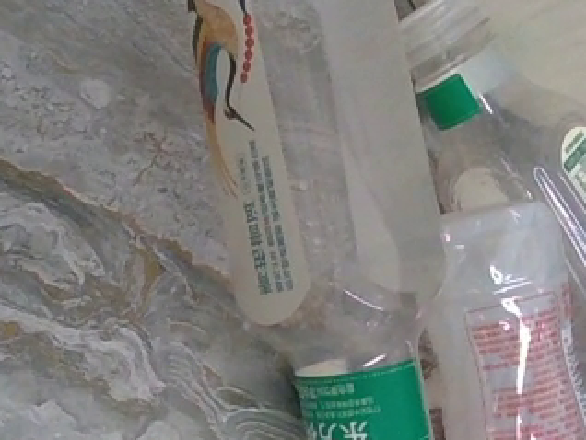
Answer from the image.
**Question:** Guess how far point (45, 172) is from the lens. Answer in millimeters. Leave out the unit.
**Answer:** 226

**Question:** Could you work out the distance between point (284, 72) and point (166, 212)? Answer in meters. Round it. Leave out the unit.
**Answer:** 0.07

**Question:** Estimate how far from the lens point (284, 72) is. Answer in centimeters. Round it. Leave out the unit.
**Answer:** 22

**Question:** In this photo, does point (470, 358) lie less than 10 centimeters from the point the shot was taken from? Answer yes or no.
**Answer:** No

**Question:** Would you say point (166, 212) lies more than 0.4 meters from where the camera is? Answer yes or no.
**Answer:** No

